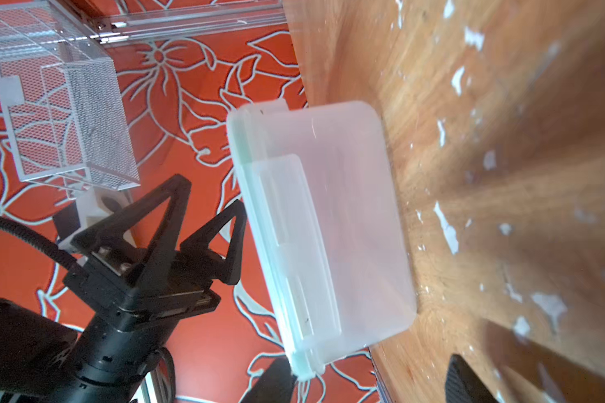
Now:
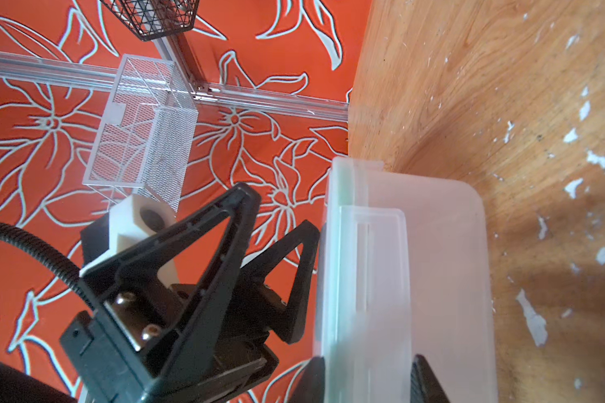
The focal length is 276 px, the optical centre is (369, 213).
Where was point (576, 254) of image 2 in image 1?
[469, 160]
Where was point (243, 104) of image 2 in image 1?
[161, 33]
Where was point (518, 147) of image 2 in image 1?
[410, 32]
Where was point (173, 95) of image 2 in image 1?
[73, 46]
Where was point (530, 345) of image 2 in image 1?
[449, 254]
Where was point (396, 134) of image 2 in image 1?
[322, 31]
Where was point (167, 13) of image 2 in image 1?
out of view
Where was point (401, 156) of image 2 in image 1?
[331, 61]
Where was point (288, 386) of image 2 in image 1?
hidden
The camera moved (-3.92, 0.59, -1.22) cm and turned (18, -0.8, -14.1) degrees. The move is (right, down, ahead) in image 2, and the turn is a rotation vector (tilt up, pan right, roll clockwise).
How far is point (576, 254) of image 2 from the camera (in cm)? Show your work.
Same point in image 1: (469, 160)
Lens distortion: small
Corrected for the turn = (469, 160) rotated by (-18, 0.8, 14.1) degrees = (473, 273)
Shift in x = 473 − 576 = -103 px
Pixels from centre = 473 − 369 = 104 px
Depth = (focal length × move right − pixels from centre × move ahead) / shift = (276 × (-3.92) − 104 × (-1.22)) / (-103) = (-1081.92 − (-126.88)) / (-103) = -955.04 / (-103) = 9.3 cm
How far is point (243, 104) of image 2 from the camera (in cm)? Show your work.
Same point in image 1: (161, 33)
Lens distortion: small, but non-square pixels can throw off triangulation
Depth by eye ≈ 69.1 cm
